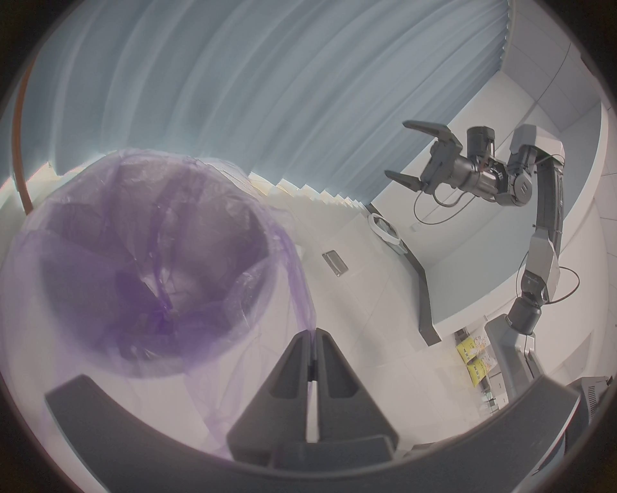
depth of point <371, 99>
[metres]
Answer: ~0.601 metres
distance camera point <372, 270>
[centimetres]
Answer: ~92.4 centimetres
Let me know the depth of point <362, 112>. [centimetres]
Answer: ~65.9 centimetres
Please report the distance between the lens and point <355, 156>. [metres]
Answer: ~0.959 metres
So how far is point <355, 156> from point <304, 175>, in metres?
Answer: ~0.377 metres
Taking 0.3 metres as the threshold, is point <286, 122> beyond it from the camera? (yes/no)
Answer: yes
